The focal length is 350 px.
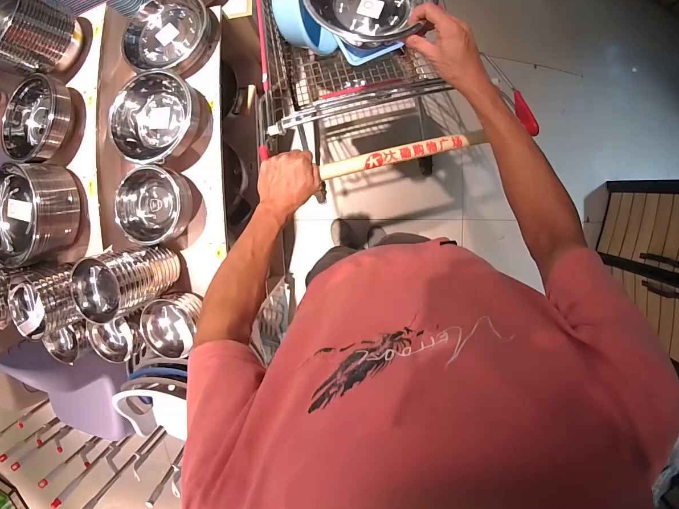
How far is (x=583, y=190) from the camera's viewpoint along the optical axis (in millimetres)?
1452

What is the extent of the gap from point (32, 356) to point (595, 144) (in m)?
2.459

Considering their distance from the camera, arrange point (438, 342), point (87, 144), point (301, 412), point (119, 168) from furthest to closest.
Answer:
point (119, 168), point (87, 144), point (438, 342), point (301, 412)

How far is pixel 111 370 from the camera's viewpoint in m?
0.764

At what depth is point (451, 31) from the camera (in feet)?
1.119

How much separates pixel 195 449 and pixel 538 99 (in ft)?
6.041

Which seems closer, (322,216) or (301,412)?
(301,412)

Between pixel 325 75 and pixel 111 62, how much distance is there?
0.694 m

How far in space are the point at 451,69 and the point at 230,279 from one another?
0.392 meters

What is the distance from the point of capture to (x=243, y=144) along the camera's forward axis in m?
0.912

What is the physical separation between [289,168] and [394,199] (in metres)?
0.999

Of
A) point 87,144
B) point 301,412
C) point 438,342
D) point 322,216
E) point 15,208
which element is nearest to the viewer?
point 301,412

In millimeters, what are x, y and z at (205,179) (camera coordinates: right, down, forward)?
(-284, -161, 694)

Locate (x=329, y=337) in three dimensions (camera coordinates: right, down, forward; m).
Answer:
(-0.010, 0.088, 0.362)

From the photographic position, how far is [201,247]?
2.349ft

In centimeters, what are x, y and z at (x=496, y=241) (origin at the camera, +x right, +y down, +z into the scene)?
(72.6, -5.7, 150.2)

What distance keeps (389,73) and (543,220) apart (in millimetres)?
859

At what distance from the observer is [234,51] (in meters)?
0.835

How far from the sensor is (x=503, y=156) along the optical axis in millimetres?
388

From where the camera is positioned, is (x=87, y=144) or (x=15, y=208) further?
(x=87, y=144)

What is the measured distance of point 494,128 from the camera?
379mm

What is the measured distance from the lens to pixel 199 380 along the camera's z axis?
13.38 inches

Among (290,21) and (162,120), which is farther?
(290,21)
